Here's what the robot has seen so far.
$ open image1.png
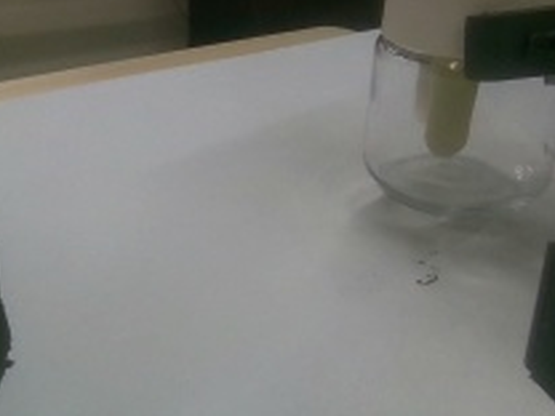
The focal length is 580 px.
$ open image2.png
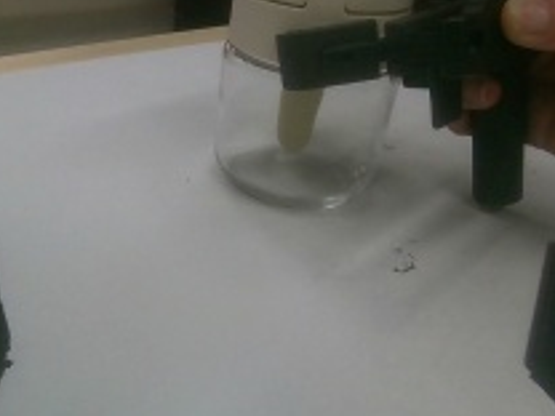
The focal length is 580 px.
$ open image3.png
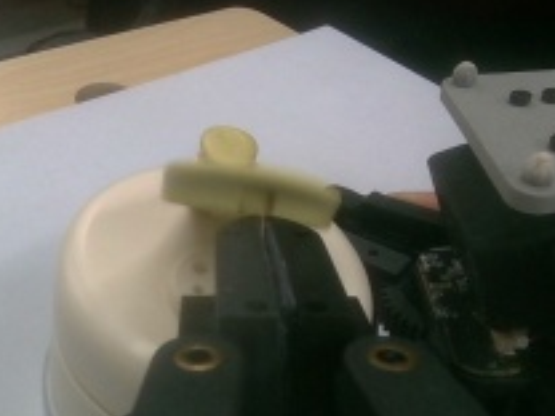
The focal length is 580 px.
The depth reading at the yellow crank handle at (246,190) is ten centimetres.
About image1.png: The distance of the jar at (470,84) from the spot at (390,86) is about three centimetres.
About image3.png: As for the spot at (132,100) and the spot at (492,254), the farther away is the spot at (132,100).
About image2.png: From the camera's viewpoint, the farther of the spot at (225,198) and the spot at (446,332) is the spot at (225,198).
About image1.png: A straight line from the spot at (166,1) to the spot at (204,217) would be one hundred fifty-nine centimetres long.
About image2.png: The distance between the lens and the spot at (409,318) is twenty-three centimetres.
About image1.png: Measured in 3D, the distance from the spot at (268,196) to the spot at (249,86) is eighteen centimetres.
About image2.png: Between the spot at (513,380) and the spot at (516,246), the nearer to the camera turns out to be the spot at (513,380).
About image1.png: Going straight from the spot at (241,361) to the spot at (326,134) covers twenty-two centimetres.
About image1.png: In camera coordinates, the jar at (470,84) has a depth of twenty-four centimetres.
